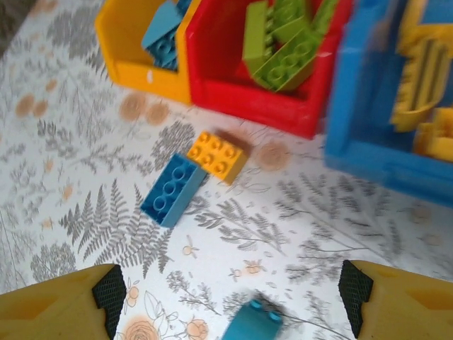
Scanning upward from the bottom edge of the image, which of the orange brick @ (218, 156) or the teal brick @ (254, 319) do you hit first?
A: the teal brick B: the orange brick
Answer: A
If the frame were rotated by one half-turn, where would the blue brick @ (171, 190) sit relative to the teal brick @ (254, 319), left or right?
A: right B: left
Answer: A
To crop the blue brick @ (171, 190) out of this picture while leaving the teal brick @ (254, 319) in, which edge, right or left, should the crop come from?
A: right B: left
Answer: B
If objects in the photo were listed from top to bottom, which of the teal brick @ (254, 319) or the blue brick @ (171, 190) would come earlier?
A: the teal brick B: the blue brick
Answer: B
